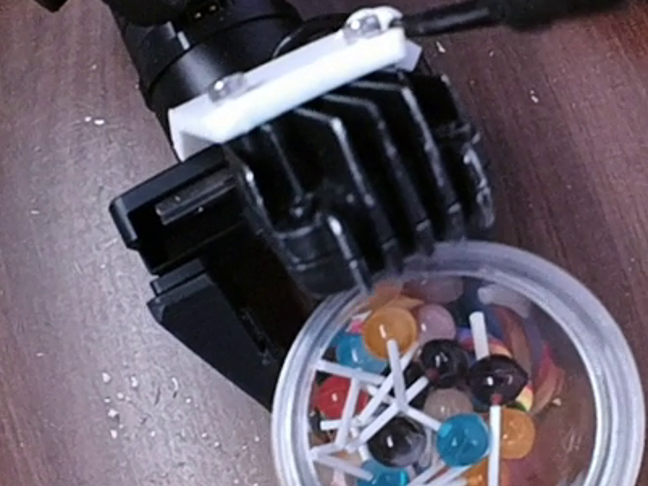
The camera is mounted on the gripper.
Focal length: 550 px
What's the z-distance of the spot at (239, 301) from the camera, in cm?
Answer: 15.1 cm.
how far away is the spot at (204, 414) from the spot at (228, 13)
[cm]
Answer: 14.7 cm.
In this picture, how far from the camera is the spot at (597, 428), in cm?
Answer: 8.4 cm.
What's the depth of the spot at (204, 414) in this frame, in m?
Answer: 0.207 m.
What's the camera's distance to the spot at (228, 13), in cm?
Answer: 15.5 cm.
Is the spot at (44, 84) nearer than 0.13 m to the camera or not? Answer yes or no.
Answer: No.
